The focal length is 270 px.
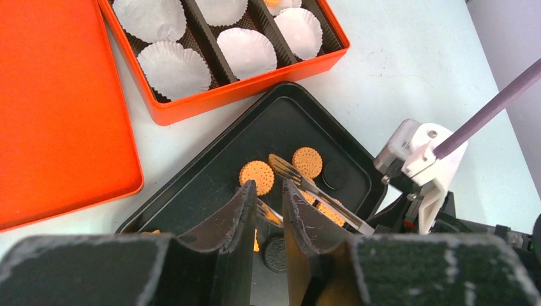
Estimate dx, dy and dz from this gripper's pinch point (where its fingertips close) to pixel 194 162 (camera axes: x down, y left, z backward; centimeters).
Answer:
(-0.7, 9.4, -18.9)

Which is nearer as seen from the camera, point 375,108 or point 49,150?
point 49,150

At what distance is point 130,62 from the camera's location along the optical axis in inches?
12.62

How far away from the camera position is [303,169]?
1.308ft

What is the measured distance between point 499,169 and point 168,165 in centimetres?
65.8

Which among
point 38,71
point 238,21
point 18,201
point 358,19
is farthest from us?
point 358,19

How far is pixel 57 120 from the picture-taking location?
12.36 inches

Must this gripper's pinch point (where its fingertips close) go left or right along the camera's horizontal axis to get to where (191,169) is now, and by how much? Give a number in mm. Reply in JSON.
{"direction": "left", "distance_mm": 98}

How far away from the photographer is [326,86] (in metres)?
0.47

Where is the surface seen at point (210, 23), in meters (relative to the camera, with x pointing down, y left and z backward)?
(-0.194, 0.091, -0.406)

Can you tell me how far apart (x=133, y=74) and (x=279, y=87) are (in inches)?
7.79

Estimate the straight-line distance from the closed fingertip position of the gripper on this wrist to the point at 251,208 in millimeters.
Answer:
41

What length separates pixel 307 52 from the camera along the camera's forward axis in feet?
1.52

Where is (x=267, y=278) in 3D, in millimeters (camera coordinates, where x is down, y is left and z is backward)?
(159, 5, -348)

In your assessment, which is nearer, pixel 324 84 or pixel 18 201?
pixel 18 201

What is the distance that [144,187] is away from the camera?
329mm

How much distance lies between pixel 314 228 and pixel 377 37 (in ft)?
1.90

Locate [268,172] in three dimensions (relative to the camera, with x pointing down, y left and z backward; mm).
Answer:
(26, 5, -381)

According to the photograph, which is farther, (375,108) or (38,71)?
(375,108)

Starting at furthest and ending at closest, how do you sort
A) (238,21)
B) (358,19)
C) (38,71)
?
(358,19), (238,21), (38,71)

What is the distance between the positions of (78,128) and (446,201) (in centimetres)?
38.6

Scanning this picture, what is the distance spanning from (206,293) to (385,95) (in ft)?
1.76

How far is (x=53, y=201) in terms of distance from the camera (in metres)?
0.29

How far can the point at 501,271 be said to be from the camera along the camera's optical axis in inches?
1.21

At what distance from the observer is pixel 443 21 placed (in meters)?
0.66

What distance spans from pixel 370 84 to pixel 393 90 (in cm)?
5.5

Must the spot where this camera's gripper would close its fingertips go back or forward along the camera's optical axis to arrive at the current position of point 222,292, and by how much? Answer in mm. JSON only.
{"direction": "back", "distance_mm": 91}
